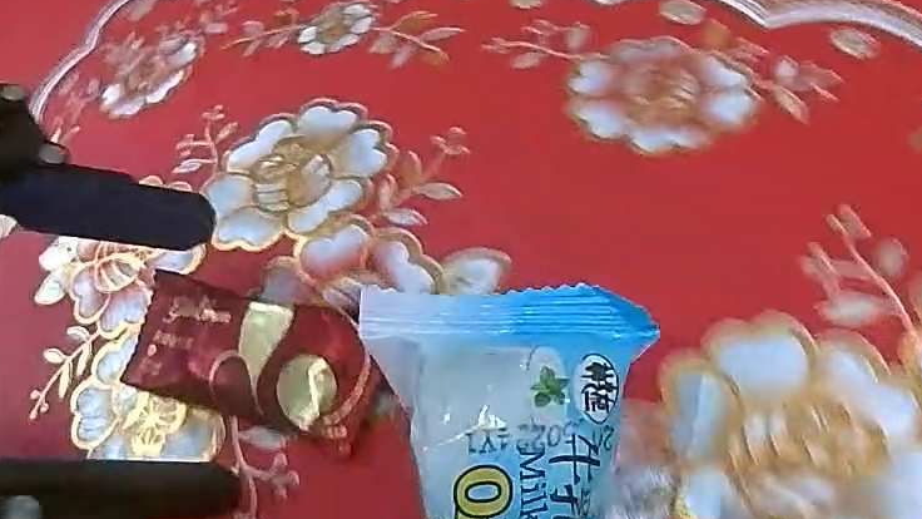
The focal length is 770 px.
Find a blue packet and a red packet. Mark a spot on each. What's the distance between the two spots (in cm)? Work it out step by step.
Blue packet: pixel (509, 386), depth ≈ 11.1 cm
Red packet: pixel (293, 370), depth ≈ 17.0 cm
Offset across the image ≈ 4.9 cm
Depth offset = 17.0 − 11.1 = 5.9 cm
Straight-line distance = √(offset across the image² + depth offset²) = √(4.9² + 5.9²) = 7.7 cm
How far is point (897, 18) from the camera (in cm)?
18.0
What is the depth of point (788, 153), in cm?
17.1
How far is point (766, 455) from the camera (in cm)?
14.4
